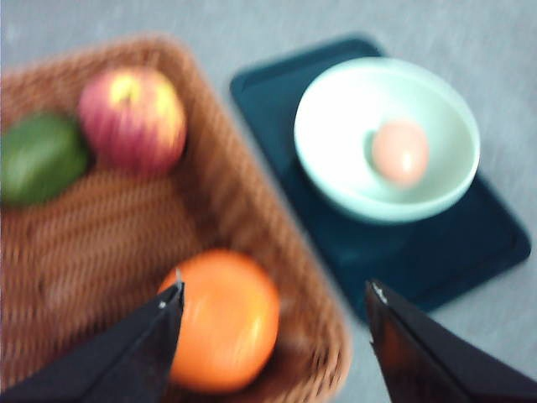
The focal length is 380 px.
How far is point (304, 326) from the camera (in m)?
0.234
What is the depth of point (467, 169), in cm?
28.3
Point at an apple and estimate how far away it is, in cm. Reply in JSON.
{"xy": [133, 117], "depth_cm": 25.3}
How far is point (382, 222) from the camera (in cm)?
32.1
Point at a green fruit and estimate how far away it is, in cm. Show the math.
Position in the image: (39, 157)
Opposite edges: (41, 113), (47, 199)
Apparent size = √((47 − 41)² + (199 − 113)²) = 86 px
True size ≈ 6.0 cm
Depth = focal length × true size / apparent size = 380 × 6.0 / 86 = 26.5 cm
